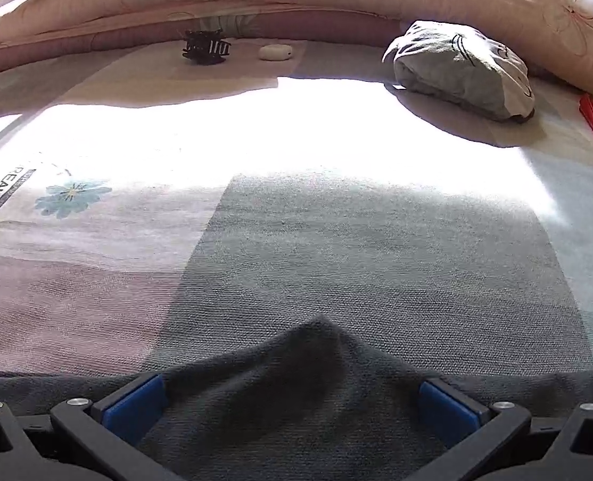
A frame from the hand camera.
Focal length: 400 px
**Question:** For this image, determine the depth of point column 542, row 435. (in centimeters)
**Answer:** about 6.8 centimeters

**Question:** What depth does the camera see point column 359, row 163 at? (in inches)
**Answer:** about 12.6 inches

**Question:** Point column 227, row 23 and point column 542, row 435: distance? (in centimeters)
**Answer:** about 80.7 centimeters

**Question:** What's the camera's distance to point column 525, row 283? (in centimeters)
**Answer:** about 22.0 centimeters

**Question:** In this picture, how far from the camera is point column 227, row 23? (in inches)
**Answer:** about 27.3 inches

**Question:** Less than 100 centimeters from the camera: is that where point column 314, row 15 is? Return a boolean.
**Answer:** true

